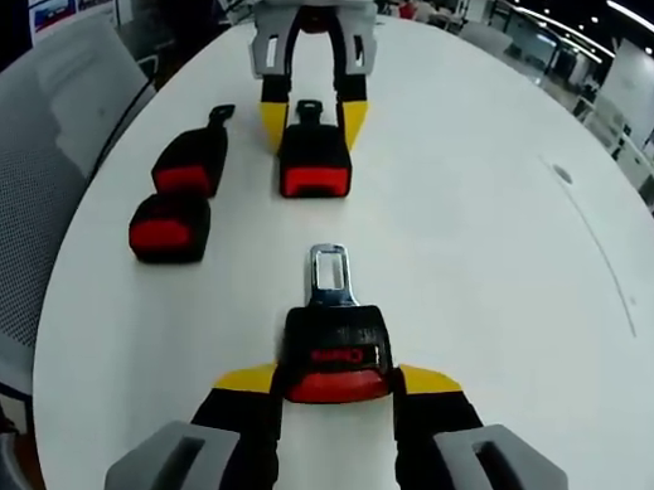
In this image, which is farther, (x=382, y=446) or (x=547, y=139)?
(x=547, y=139)

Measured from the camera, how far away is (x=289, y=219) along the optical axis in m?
0.187

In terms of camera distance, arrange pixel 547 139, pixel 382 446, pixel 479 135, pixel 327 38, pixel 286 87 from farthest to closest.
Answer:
1. pixel 327 38
2. pixel 547 139
3. pixel 479 135
4. pixel 286 87
5. pixel 382 446

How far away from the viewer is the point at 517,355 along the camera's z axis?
5.54 inches

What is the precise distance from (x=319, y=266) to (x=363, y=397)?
83 millimetres

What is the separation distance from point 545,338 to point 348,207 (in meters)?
0.192

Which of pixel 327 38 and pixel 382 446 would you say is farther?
pixel 327 38

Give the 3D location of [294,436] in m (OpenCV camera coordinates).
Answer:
(-0.017, 0.100, 0.112)

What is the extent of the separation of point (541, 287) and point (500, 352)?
0.264 feet

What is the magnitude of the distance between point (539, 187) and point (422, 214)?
207mm

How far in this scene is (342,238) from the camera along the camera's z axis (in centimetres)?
18.3

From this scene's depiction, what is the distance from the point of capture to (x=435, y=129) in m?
0.285

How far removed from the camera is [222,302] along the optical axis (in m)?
0.149

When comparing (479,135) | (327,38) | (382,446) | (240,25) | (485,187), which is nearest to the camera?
(382,446)

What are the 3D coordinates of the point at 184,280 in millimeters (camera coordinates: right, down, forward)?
(-91, 23, 154)

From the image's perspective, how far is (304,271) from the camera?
0.166 m

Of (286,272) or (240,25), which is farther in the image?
(240,25)

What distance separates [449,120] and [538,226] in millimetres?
186

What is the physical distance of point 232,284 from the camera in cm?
15.7

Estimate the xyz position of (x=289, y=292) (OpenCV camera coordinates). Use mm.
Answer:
(-23, 29, 157)

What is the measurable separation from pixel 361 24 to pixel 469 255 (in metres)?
0.204

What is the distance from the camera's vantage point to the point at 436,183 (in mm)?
226

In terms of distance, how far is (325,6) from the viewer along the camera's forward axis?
152mm
